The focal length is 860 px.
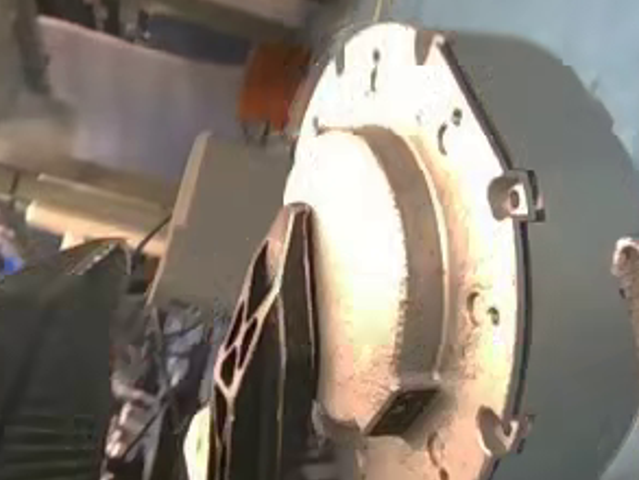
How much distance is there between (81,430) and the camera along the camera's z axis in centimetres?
8.4

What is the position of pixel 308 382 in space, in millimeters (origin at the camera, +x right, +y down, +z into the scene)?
(-2, 25, 157)

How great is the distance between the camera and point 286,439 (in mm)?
160

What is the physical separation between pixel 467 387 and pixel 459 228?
0.072 ft

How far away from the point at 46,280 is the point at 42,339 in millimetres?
11

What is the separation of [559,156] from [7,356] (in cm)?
7.5

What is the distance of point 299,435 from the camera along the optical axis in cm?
16.0

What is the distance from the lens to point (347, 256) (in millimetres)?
144

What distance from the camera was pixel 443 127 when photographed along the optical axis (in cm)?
12.4

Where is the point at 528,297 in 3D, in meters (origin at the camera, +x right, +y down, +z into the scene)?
(0.026, 0.007, 0.109)

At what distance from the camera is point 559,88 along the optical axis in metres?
0.126

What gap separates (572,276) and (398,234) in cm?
2.7

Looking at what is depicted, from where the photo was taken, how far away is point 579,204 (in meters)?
0.112

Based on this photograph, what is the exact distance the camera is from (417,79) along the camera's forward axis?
13.2 cm

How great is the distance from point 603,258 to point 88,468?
2.61 inches

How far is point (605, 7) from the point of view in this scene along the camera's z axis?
0.311m

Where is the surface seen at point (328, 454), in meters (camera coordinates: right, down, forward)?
(0.001, 0.039, 0.160)

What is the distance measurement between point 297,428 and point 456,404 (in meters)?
0.043
